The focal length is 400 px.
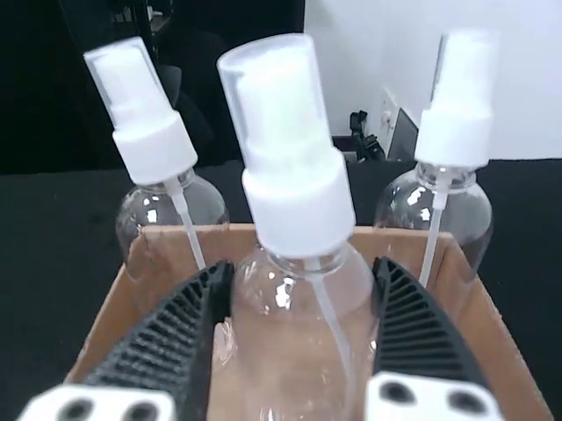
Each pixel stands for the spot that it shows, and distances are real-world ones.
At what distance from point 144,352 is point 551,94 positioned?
0.695 m

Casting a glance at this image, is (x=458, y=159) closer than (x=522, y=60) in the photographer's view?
Yes

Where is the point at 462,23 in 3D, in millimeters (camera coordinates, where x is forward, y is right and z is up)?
(804, 375, 370)

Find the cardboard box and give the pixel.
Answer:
[104,324]

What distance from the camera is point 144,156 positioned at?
0.128 meters

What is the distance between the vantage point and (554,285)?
9.32 inches

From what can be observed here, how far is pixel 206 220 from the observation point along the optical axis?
150mm

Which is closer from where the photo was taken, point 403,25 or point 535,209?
point 535,209

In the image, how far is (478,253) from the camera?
153mm

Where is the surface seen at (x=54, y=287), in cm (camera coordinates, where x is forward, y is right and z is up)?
(22.7, -12.5, -4.6)

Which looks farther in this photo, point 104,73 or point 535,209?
point 535,209

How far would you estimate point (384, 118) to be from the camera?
124.6 centimetres

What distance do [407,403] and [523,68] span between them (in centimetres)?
73.1

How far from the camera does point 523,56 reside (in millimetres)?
641

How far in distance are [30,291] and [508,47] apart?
76.5 centimetres

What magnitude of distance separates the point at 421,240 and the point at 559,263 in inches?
6.09

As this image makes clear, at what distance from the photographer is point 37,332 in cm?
20.5

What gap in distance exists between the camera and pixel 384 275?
0.118 metres
